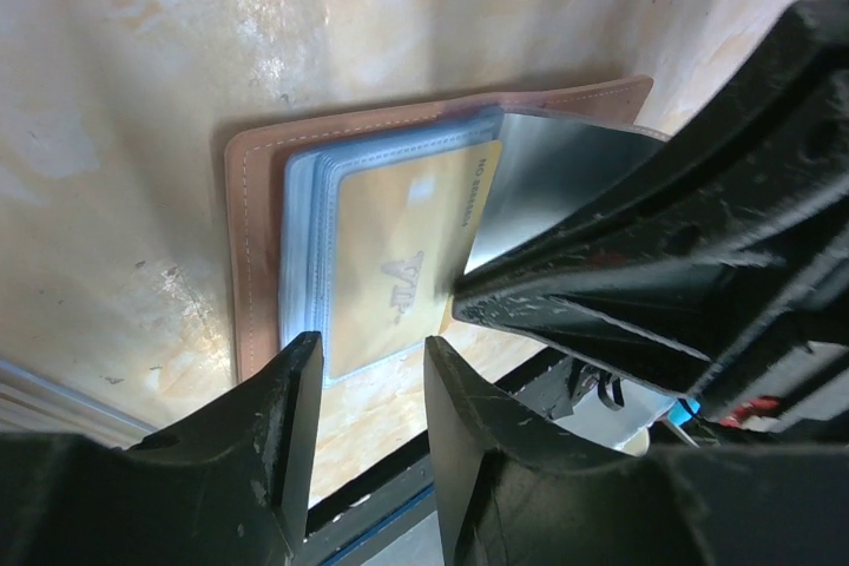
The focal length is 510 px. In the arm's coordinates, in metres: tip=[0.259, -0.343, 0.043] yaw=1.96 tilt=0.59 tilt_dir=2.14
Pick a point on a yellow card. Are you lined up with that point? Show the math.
Yellow card: pixel (414, 201)
Going straight down, the gripper lands at: (336, 309)
Gap right in the picture ≈ 0.026 m
Gap up in the picture ≈ 0.032 m
Picture right, in the arm's axes = (cos(yaw), sin(yaw)) = (cos(1.96), sin(1.96)) = (-0.379, 0.925)
Picture up, in the arm's axes = (-sin(yaw), cos(yaw)) = (-0.925, -0.379)
Move = gap right × picture right + gap up × picture up = 0.026 × (-0.379, 0.925) + 0.032 × (-0.925, -0.379) = (-0.039, 0.012) m
Goal = tip + move = (0.259, -0.343) + (-0.039, 0.012) = (0.220, -0.331) m
Length of the move = √((-0.039)² + 0.012²) = 0.041 m
Lined up (within 0.02 m)? 0.041 ≥ 0.02, so no
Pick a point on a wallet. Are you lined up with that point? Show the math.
Wallet: pixel (262, 147)
Going straight down, the gripper lands at: (336, 309)
Gap right in the picture ≈ -0.014 m
Gap up in the picture ≈ 0.058 m
Picture right, in the arm's axes = (cos(yaw), sin(yaw)) = (cos(1.96), sin(1.96)) = (-0.379, 0.925)
Picture up, in the arm's axes = (-sin(yaw), cos(yaw)) = (-0.925, -0.379)
Move = gap right × picture right + gap up × picture up = -0.014 × (-0.379, 0.925) + 0.058 × (-0.925, -0.379) = (-0.048, -0.035) m
Goal = tip + move = (0.259, -0.343) + (-0.048, -0.035) = (0.211, -0.378) m
Length of the move = √((-0.048)² + (-0.035)²) = 0.059 m
Lined up (within 0.02 m)? 0.059 ≥ 0.02, so no
